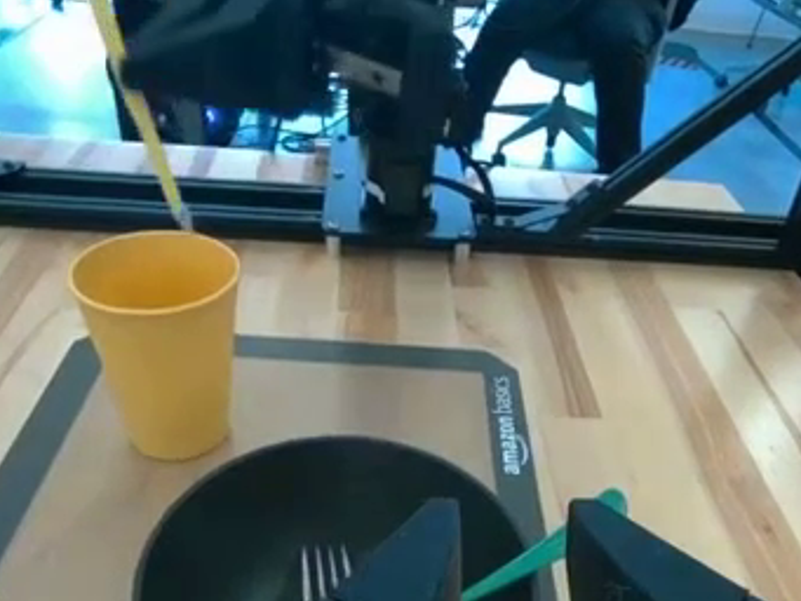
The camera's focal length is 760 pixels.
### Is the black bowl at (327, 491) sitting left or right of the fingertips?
left

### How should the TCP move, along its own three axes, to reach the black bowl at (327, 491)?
left: 68 mm, down: 104 mm, forward: 225 mm

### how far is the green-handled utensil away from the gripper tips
194 mm

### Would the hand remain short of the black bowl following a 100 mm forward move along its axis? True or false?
true

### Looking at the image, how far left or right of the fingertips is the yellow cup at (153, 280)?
left: 172 mm

